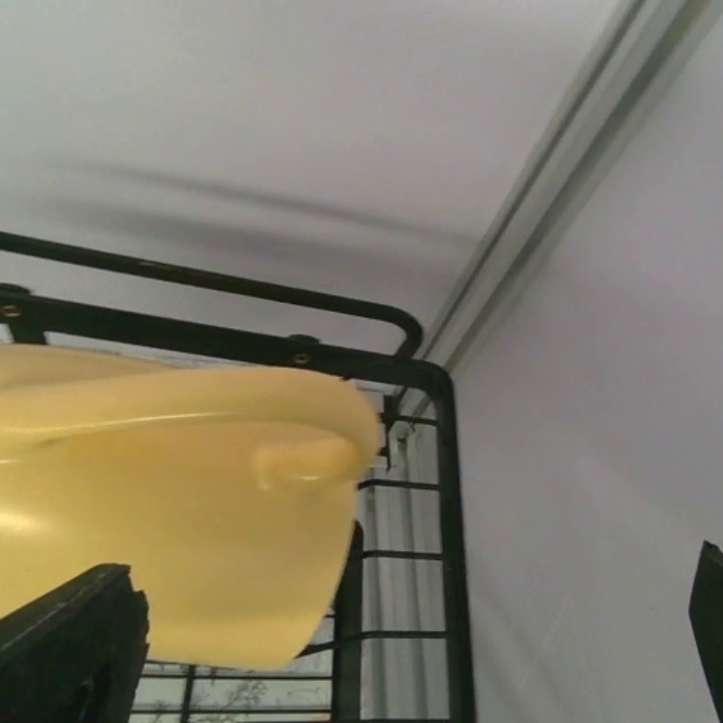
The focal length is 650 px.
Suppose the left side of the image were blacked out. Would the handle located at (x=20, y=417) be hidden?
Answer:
yes
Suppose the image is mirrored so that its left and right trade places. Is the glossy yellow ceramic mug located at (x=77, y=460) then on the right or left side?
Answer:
right
